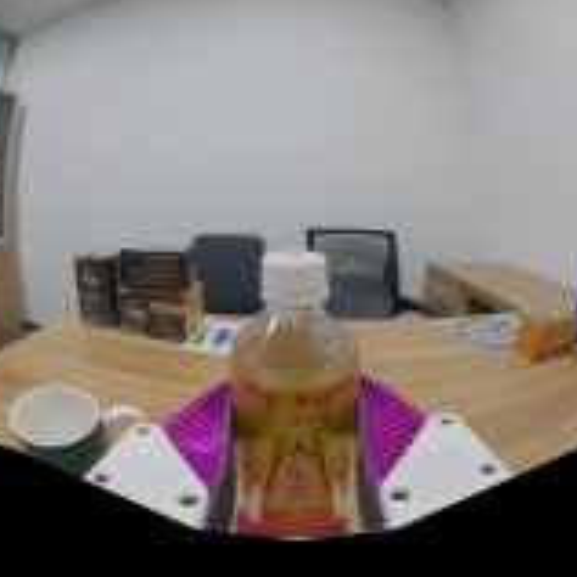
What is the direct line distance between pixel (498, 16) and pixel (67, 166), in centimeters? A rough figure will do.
266 cm
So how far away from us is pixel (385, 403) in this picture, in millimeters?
113 mm
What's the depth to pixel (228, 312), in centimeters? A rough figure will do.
149 cm
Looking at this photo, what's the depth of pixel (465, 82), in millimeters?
1384 mm
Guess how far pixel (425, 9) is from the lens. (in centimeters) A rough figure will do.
127 cm
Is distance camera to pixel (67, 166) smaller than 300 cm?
yes
